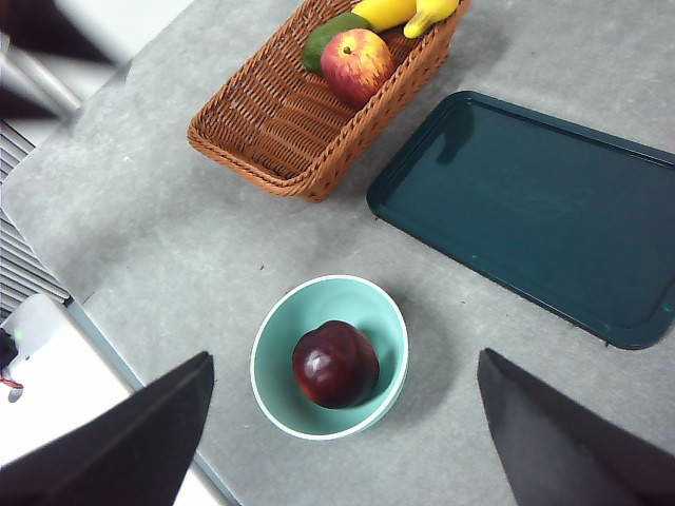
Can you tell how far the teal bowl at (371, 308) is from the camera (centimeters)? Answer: 36.7 cm
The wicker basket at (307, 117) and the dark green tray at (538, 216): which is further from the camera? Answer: the wicker basket
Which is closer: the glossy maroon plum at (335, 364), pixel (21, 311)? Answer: the glossy maroon plum at (335, 364)
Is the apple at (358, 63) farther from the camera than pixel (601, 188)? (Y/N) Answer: Y
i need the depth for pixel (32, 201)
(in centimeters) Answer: 65.6 cm
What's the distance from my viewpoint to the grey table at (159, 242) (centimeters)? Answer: 53.3 cm
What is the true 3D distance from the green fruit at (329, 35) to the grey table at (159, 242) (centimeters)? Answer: 29.1 cm
